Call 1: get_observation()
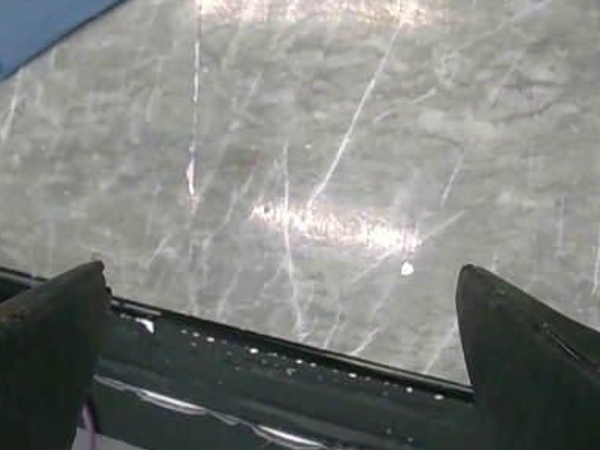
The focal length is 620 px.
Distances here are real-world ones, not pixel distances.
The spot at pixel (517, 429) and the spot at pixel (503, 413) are 0.7 cm apart.
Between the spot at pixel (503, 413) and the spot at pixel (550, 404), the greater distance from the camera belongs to the spot at pixel (503, 413).
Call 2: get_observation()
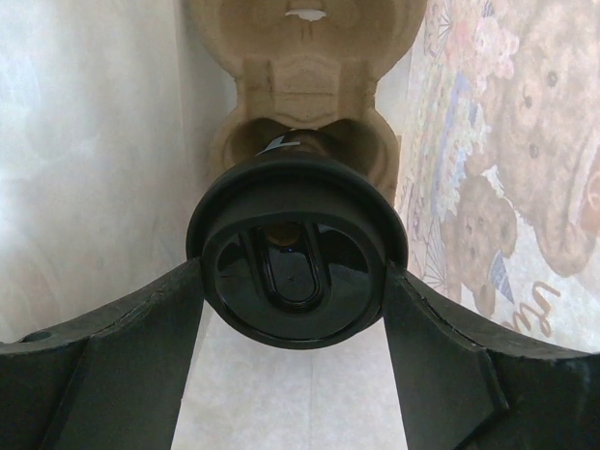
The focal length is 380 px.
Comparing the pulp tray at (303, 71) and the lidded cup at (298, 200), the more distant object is the pulp tray.
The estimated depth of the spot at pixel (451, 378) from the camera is 7.5 cm.
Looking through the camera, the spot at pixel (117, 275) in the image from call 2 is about 23.0 cm away.
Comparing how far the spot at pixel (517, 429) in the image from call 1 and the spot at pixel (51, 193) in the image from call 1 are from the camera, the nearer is the spot at pixel (517, 429) in the image from call 1.
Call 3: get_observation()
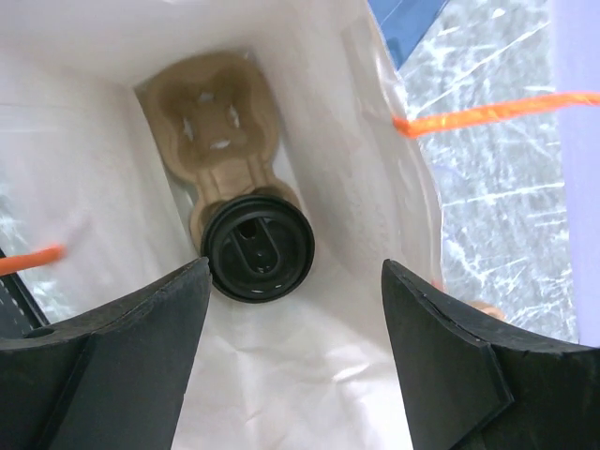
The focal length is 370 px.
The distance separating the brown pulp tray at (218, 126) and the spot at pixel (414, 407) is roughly 32.5 cm.
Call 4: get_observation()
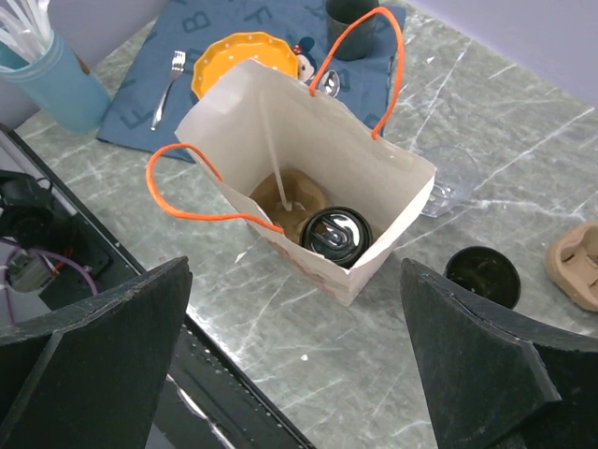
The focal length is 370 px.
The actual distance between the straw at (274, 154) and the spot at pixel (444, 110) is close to 33.5 cm.
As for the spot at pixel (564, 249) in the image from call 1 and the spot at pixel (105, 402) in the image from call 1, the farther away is the spot at pixel (105, 402) in the image from call 1.
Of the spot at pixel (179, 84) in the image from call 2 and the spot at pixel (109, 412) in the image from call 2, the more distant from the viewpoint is the spot at pixel (179, 84) in the image from call 2.
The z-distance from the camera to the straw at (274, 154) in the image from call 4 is 49.6 cm.
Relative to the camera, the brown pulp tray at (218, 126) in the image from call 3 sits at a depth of 36.8 cm.
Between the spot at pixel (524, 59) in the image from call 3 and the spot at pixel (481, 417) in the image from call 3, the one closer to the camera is the spot at pixel (481, 417) in the image from call 3.
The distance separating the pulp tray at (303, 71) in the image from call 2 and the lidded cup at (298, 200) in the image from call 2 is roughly 8.8 cm.
